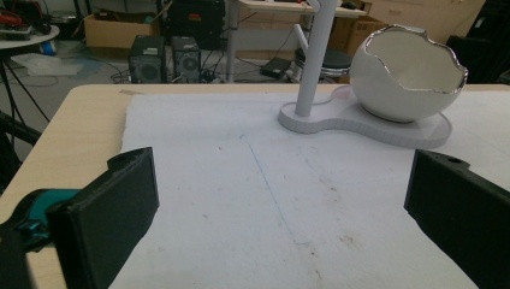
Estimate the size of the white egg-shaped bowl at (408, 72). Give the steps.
True span ~ 12.8 cm
Edge pixels: (360, 45), (447, 106)
Apparent span = sqrt((447 - 360)**2 + (106 - 45)**2) = 106 px
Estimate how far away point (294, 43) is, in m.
2.417
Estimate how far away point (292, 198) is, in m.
0.237
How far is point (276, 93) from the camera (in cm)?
42.1
